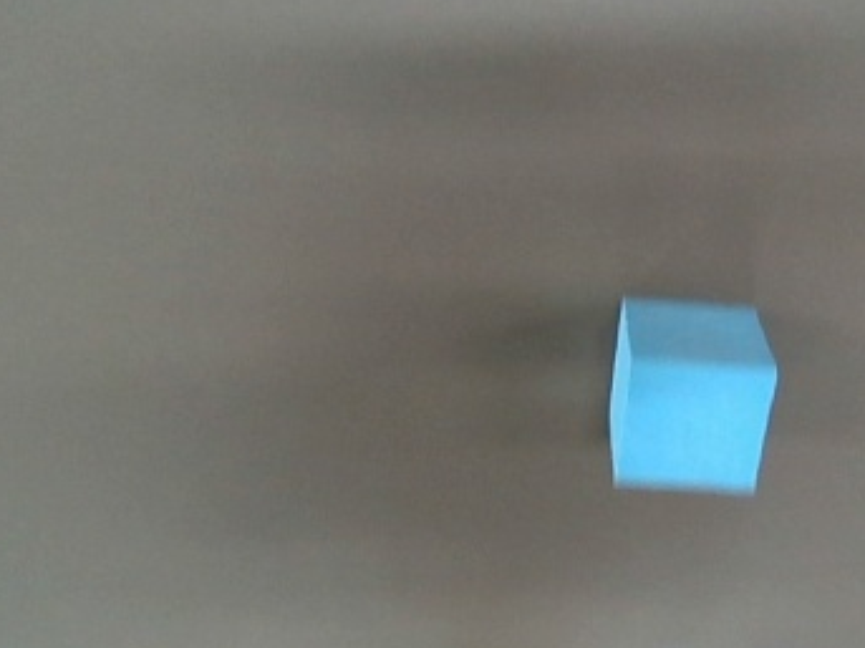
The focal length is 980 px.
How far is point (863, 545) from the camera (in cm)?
51.0
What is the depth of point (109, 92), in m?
0.39
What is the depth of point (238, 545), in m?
0.51
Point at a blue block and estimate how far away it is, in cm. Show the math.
Location: (692, 376)
Edges: (686, 491), (699, 302)
Span in the image = sqrt((699 - 686)**2 + (491 - 302)**2) = 189 px
Real span ~ 8.4 cm
Depth = focal length * real span / span in the image = 980 * 8.4 / 189 = 43.6 cm
